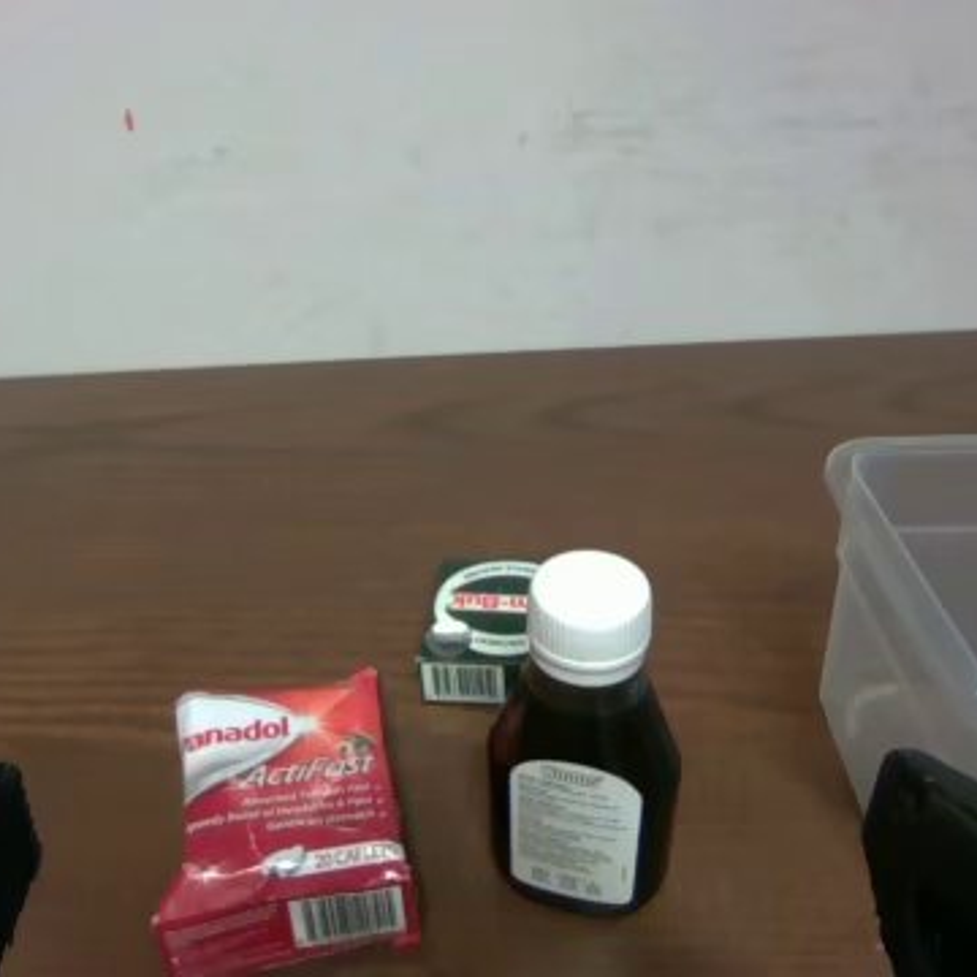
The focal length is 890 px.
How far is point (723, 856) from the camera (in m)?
0.272
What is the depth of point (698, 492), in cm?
44.9
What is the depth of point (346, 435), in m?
0.529
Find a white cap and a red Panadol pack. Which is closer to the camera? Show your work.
White cap: at (587, 587), depth ≈ 21.3 cm
Red Panadol pack: at (291, 891), depth ≈ 23.6 cm
Depths: 21.3 < 23.6
Closer to the camera: white cap
